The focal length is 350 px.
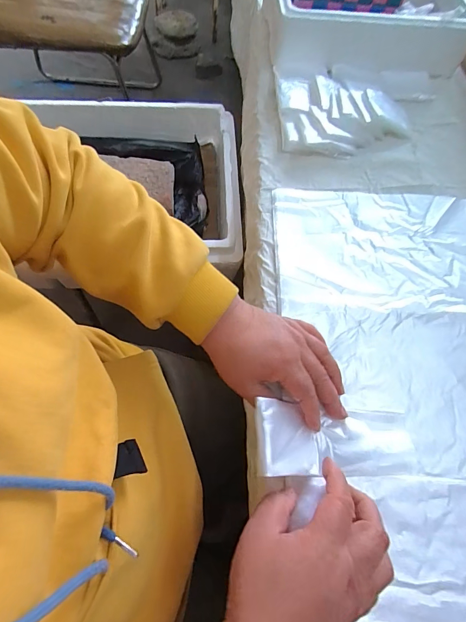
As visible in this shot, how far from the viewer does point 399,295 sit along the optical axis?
1.390ft

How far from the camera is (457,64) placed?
565 millimetres

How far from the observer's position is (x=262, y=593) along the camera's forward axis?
0.804 feet

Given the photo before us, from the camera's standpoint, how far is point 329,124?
0.49 meters

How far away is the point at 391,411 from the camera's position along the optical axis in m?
0.37

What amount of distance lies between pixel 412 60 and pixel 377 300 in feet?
1.42

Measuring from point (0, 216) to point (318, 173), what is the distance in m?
0.40

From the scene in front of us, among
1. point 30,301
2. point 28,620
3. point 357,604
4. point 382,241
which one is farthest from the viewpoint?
point 382,241

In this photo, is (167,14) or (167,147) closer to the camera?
(167,147)

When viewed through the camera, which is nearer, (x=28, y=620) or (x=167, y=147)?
(x=28, y=620)

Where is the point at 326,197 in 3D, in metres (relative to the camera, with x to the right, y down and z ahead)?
(0.125, -0.158, 0.473)

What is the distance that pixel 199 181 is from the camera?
0.59 metres

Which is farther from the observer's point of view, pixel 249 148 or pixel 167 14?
pixel 167 14

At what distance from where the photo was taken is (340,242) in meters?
0.45

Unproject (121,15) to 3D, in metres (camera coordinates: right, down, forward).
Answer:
(-0.307, -0.813, 0.873)

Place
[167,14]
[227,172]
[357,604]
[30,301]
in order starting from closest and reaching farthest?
[30,301], [357,604], [227,172], [167,14]

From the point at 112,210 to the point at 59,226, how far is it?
47 millimetres

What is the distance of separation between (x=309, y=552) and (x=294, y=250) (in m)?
0.30

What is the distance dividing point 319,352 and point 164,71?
147.9cm

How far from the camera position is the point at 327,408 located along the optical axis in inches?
14.15

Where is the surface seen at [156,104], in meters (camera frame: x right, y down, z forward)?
(-0.139, -0.375, 0.590)

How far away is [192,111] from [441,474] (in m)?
0.63

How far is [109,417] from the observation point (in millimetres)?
271
